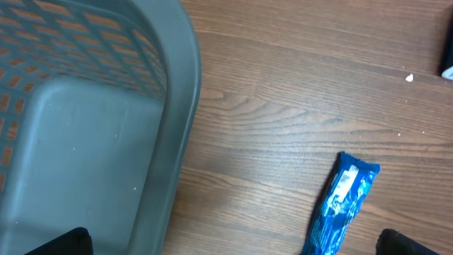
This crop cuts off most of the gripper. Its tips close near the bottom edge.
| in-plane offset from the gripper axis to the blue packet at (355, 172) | Right by 180 mm / down by 129 mm. |
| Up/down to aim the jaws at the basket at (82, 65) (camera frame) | Up. |
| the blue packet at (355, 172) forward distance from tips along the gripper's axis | 260 mm. |
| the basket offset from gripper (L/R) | Left by 183 mm. |
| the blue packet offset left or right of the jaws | Right by 180 mm. |
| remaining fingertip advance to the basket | 271 mm. |
